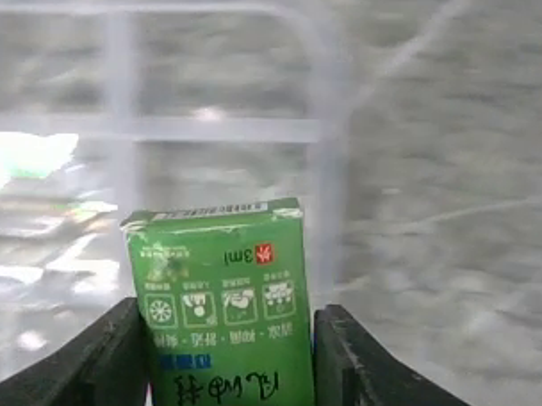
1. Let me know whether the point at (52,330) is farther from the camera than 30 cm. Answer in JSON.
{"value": false}
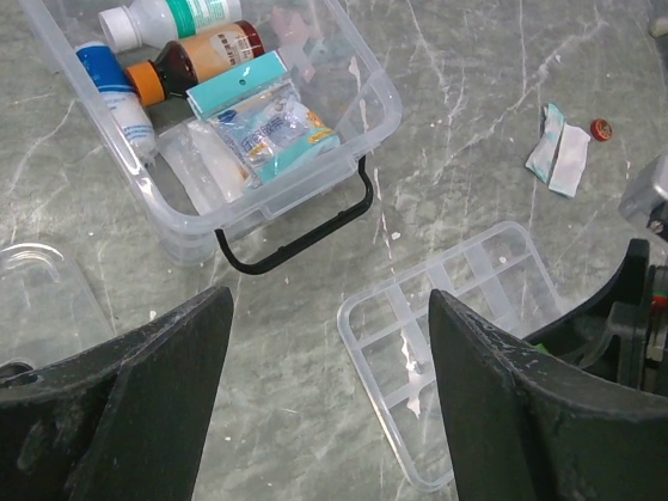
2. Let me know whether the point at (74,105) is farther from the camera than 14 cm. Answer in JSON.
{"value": true}
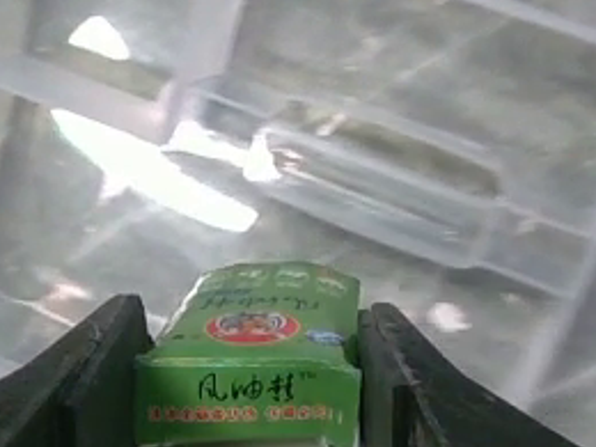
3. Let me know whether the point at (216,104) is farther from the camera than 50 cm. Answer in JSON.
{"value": false}
